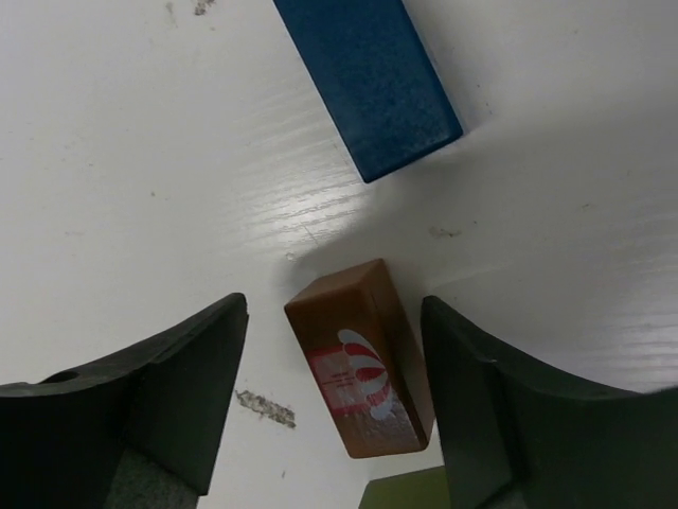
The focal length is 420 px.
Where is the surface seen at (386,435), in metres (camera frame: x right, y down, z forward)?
(0.012, 0.060, 0.135)

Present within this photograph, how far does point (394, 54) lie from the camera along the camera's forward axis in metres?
0.10

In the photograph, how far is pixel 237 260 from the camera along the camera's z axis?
0.17 meters

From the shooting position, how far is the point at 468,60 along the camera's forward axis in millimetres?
126

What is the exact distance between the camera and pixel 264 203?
0.16 meters

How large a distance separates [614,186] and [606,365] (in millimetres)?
59

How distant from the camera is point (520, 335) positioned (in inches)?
5.62

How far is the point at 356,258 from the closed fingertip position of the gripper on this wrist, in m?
0.02

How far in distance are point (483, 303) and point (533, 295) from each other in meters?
0.02

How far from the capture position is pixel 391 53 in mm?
105

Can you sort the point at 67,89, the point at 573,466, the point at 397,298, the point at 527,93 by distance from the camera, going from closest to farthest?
1. the point at 573,466
2. the point at 527,93
3. the point at 397,298
4. the point at 67,89

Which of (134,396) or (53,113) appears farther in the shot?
(53,113)

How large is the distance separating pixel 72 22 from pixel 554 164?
7.58 inches

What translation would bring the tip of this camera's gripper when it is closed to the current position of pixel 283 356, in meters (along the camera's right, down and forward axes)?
(-0.022, 0.026, 0.029)

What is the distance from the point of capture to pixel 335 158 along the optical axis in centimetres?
14.8

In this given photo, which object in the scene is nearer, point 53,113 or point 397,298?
point 397,298

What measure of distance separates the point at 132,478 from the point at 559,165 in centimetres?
13.3

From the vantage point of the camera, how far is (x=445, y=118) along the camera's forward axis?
10.6cm

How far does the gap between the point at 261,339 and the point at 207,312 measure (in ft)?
0.20

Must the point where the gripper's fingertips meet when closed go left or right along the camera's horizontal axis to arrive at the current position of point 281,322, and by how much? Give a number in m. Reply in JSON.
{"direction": "left", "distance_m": 0.022}

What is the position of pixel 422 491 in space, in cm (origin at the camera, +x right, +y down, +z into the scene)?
(2.9, 9.3, 16.0)

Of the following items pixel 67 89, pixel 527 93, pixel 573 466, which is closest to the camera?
pixel 573 466

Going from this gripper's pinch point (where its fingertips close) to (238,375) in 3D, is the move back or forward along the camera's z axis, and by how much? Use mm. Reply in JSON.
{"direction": "forward", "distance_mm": 40}

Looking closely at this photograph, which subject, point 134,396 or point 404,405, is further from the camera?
point 404,405

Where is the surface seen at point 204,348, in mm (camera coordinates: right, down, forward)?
(-37, 25, 107)

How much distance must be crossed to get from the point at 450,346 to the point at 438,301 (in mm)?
32

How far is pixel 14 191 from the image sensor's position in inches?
8.06
